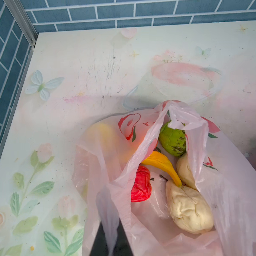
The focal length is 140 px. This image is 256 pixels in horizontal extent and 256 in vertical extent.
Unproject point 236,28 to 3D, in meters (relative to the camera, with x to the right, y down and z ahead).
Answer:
(0.322, -0.280, 0.511)

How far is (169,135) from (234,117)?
0.20 meters

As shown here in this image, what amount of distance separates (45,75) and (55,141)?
21.7cm

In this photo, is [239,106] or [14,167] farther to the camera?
[239,106]

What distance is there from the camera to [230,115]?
1.258 ft

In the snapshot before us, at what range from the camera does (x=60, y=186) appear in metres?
0.30

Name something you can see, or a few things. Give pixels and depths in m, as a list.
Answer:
- table [87,66]: 0.443 m

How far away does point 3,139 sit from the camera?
0.39 m

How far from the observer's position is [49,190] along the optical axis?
29.3cm

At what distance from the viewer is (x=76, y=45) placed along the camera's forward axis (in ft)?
1.58

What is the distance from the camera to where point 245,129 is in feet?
1.21

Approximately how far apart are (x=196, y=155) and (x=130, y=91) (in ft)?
0.84

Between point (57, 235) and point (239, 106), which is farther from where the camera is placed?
point (239, 106)

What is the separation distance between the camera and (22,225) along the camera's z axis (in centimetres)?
26.2

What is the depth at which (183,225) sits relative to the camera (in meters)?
0.24

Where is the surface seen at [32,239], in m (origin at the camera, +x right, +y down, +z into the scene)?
(-0.195, 0.212, 0.253)

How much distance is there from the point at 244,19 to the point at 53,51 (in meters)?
0.63

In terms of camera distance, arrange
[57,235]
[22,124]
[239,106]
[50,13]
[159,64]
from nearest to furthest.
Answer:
[57,235] < [22,124] < [239,106] < [159,64] < [50,13]
